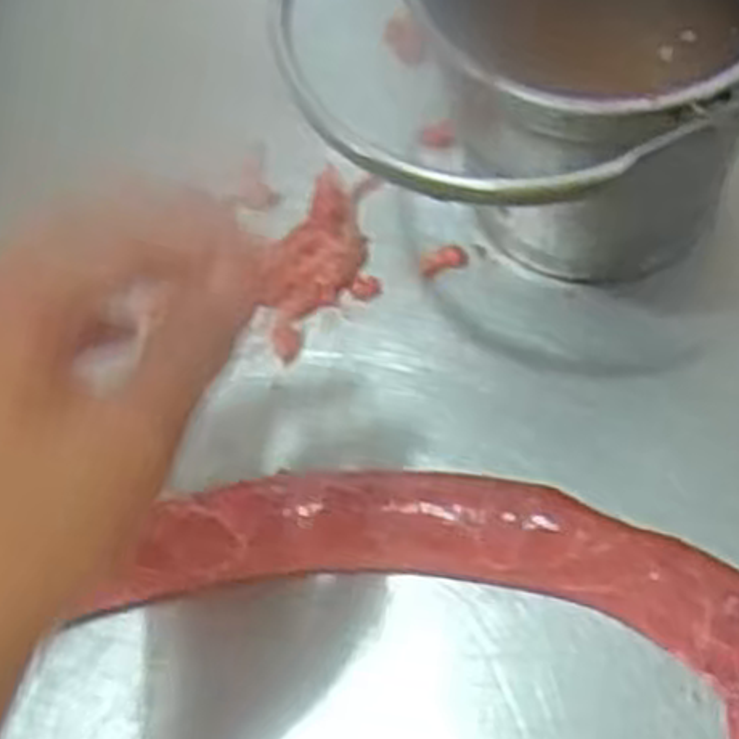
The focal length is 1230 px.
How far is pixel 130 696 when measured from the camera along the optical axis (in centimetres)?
45.1

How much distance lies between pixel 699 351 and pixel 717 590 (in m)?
0.104

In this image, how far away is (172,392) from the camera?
0.324 m

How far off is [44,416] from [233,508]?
0.155 metres

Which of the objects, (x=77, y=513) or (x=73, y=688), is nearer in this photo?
(x=77, y=513)

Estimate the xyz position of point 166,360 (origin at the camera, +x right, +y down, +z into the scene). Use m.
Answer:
(-0.052, -0.002, 0.326)

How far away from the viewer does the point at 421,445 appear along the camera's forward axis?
478mm

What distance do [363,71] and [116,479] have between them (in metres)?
0.267

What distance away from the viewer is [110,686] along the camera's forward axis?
0.451m

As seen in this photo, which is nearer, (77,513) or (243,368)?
(77,513)

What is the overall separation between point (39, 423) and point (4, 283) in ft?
0.122

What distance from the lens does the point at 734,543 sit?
1.484 feet

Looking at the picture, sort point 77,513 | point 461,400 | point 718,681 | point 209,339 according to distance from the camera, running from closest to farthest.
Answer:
point 77,513 < point 209,339 < point 718,681 < point 461,400

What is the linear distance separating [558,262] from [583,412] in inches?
2.45

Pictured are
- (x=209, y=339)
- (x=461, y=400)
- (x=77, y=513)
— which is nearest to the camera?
(x=77, y=513)

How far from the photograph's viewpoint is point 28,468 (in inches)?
11.77

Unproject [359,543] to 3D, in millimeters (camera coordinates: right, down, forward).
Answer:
(-4, 63, 441)

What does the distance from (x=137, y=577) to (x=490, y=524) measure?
0.426 feet

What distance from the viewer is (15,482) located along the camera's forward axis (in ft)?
0.975

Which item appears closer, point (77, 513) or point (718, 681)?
point (77, 513)

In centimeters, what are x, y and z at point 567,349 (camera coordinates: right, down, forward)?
(7.9, -0.8, 48.7)

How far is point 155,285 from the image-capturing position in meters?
0.336

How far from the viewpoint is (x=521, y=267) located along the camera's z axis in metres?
0.500
